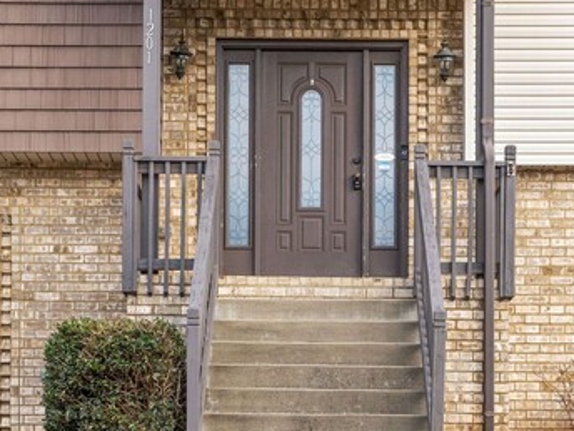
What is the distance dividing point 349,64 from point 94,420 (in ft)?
15.1

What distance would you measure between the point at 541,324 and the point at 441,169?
6.95 ft

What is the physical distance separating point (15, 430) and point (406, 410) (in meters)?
4.04

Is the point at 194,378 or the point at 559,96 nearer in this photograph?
the point at 194,378

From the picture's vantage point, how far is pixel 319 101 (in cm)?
1514

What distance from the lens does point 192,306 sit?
11.8 metres

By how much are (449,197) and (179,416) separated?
3954 millimetres

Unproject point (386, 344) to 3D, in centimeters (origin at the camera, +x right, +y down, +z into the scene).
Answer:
(75, 98, 1290)

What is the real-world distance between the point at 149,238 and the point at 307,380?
1704 mm

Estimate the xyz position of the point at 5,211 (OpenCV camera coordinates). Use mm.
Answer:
(-2425, -36, 14786)

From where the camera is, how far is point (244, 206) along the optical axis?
15095mm

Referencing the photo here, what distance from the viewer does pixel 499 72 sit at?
14813 millimetres

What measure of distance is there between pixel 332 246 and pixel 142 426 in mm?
3743

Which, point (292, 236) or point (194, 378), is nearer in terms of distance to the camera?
point (194, 378)

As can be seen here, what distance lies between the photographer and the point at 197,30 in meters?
15.0

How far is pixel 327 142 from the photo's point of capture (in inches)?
595

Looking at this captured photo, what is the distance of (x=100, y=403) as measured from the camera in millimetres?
11983

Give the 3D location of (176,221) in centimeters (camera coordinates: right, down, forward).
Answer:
(-97, 5, 1495)

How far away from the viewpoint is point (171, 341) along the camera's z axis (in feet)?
40.0

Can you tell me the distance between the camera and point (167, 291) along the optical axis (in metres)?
13.1
